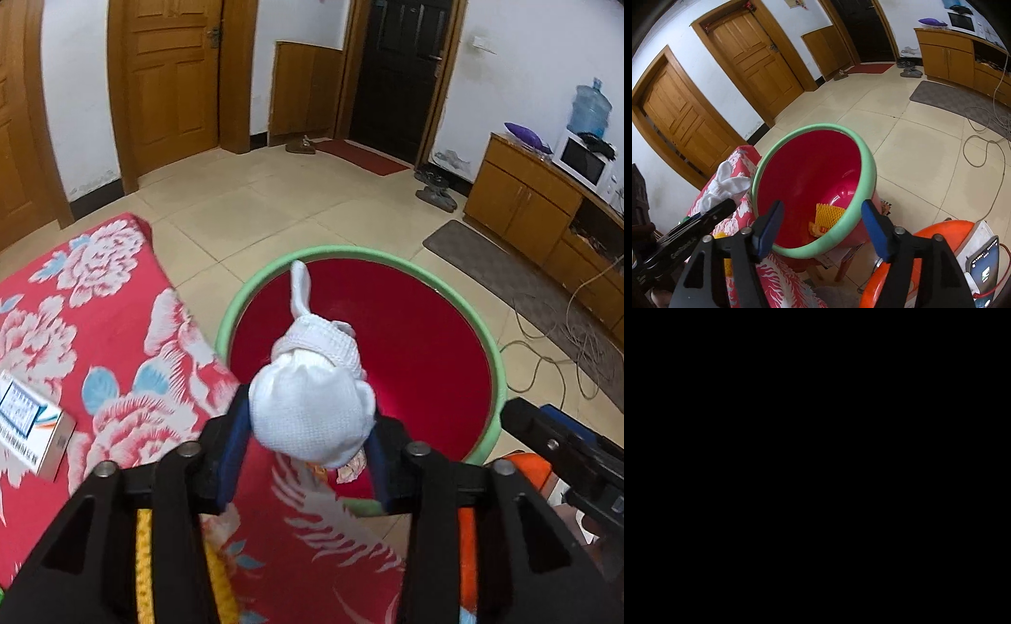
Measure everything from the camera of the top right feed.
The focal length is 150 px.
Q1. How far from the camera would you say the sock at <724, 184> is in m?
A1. 0.156 m

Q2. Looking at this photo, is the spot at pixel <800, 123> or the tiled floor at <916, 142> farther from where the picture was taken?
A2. the spot at pixel <800, 123>

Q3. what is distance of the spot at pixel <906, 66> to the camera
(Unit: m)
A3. 1.341 m

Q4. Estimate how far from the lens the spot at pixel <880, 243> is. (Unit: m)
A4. 0.069 m

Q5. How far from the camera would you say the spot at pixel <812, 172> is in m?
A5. 0.373 m

